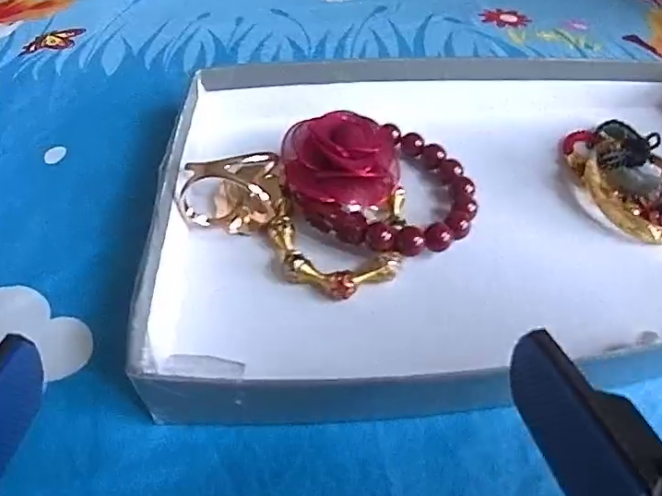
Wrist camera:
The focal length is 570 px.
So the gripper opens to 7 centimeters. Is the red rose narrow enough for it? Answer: yes
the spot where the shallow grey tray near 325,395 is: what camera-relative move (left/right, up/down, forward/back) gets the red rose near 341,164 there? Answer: 1.1 centimeters left, 6.8 centimeters down and 6.5 centimeters back
